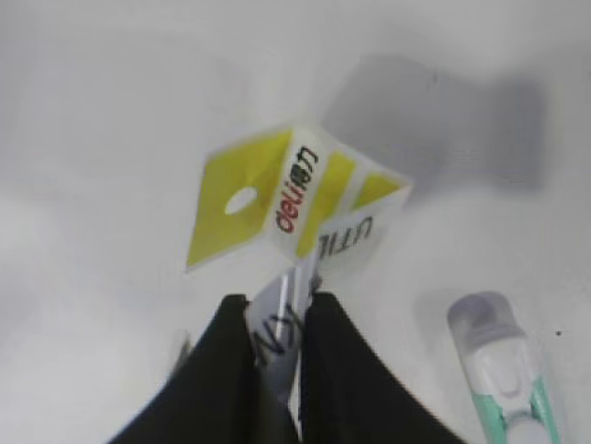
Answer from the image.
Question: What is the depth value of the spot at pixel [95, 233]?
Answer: 15.3 cm

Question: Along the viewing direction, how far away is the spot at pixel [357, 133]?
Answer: 14.6 cm

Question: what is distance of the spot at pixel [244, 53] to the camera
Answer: 14.3 cm

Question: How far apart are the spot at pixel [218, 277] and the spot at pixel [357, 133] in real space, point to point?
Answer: 4.8 cm

